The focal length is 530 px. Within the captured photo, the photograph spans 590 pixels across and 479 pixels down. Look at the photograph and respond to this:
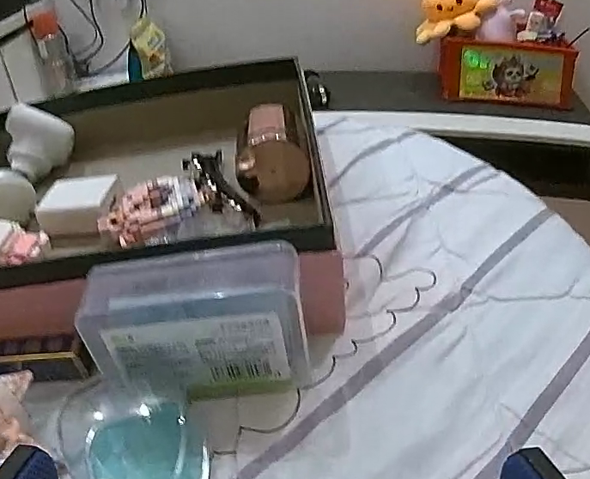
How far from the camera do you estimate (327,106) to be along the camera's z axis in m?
1.21

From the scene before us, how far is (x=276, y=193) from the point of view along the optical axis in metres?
0.32

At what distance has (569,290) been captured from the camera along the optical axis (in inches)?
9.83

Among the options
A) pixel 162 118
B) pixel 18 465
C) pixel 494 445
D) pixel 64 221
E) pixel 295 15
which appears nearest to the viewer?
pixel 18 465

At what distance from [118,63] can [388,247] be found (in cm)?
141.4

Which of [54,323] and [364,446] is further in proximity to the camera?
[54,323]

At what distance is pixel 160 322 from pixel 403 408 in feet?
0.34

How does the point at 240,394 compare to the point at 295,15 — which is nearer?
the point at 240,394

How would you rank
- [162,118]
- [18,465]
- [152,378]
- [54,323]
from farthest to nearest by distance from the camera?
1. [162,118]
2. [54,323]
3. [152,378]
4. [18,465]

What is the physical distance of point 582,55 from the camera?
126.8 cm

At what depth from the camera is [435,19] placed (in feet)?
3.77

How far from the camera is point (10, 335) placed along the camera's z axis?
23.6 centimetres

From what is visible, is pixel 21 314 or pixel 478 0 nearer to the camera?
pixel 21 314

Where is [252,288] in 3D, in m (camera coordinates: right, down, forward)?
(-0.015, 0.018, 0.192)

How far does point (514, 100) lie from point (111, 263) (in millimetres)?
1192

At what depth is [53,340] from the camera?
9.18 inches

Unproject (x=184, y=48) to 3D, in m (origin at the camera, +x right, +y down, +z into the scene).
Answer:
(-0.310, -0.554, 1.434)

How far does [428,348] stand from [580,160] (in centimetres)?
107.1

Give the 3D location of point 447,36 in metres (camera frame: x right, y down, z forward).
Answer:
(0.351, -0.478, 1.137)

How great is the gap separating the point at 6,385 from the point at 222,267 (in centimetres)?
11.3

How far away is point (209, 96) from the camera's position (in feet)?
1.34

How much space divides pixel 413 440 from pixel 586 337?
0.10m

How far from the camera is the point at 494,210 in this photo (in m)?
0.31
